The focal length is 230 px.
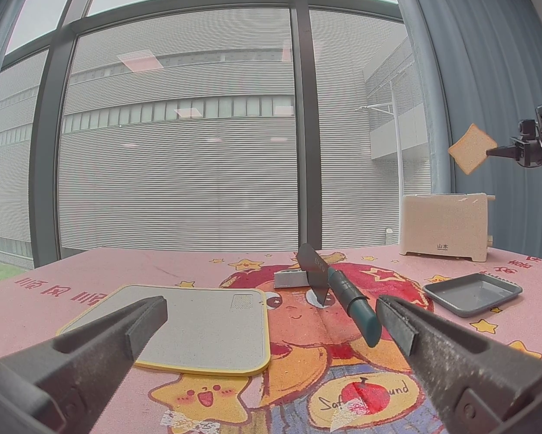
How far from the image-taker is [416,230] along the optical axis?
53.2cm

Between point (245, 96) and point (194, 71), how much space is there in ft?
1.01

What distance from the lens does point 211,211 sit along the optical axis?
101.9 centimetres

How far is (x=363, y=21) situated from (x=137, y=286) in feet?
5.12

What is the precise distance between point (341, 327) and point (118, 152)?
1.21 metres

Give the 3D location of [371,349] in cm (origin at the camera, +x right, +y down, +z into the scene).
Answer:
(11.1, 14.9, 22.3)

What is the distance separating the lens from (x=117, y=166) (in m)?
0.99

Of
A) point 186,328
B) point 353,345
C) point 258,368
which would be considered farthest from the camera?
point 186,328

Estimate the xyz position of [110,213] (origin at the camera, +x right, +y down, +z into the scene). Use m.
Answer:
(-0.824, -0.001, 1.007)

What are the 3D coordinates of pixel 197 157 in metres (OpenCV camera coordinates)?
(-0.343, -0.274, 0.992)

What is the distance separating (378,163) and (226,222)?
2.538 feet

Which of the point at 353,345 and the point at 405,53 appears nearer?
the point at 353,345

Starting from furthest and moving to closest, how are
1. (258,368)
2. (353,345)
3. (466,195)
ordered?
(466,195) > (353,345) > (258,368)

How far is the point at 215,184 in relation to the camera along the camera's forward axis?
100.7cm

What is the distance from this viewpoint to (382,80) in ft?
3.19

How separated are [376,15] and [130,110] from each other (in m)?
1.50

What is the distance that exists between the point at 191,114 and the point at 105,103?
54.2 cm

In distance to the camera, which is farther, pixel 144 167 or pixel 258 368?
pixel 144 167

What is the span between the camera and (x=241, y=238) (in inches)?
40.66

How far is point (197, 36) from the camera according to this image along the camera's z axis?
0.93m

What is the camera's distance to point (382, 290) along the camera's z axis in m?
0.37

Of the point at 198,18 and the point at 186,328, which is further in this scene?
the point at 198,18

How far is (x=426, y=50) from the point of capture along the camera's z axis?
2.417 ft
